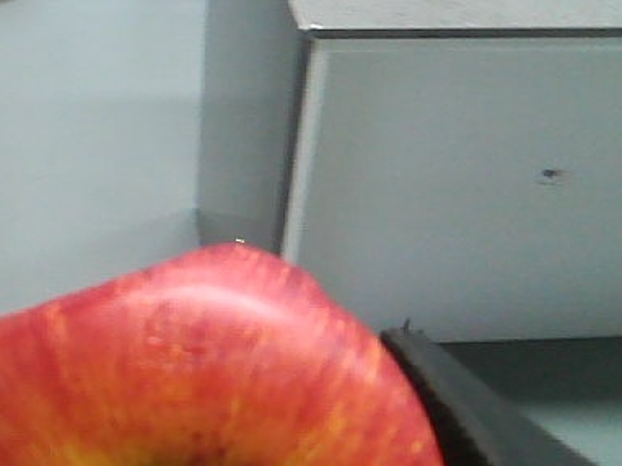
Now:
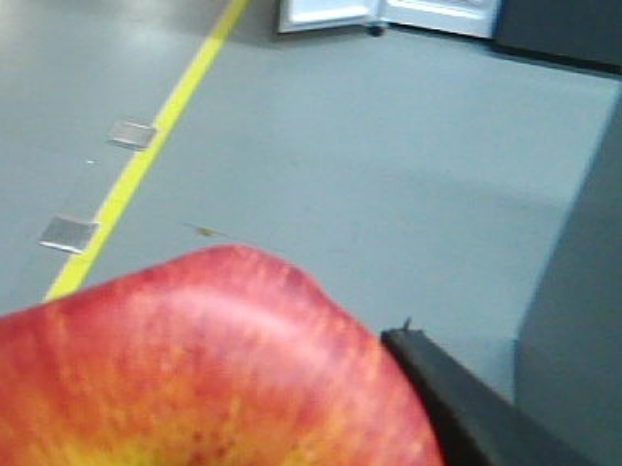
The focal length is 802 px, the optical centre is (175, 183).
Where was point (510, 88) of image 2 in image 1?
[160, 14]
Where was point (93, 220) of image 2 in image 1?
out of view
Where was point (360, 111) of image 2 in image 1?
[36, 57]
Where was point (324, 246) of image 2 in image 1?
[26, 177]
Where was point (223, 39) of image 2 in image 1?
out of view
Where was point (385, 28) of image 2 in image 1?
out of view
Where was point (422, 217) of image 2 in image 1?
[105, 133]
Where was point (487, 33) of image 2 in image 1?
out of view
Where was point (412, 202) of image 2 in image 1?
[95, 123]
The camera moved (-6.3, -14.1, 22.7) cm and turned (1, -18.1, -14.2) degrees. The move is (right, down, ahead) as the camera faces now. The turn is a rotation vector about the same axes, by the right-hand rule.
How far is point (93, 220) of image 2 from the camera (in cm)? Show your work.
In image 1: out of view, so can't triangulate
Estimated depth ≈ 194.9 cm
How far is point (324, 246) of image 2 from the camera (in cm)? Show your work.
In image 1: (26, 177)
Lens distortion: small
With the camera's turn undone = (26, 177) rotated by (-1, 18.1, 14.2) degrees = (283, 186)
Disparity in y = 186 - 246 = -60 px
Pixels from centre = 186 - 183 = 3 px
Depth = (focal length × move down - pixels from centre × move ahead) / disparity = (802 × (-14.1) - 3 × 22.7) / (-60) = (-11308.2 - 68.1) / (-60) = -11376.3 / (-60) = 189.6 cm
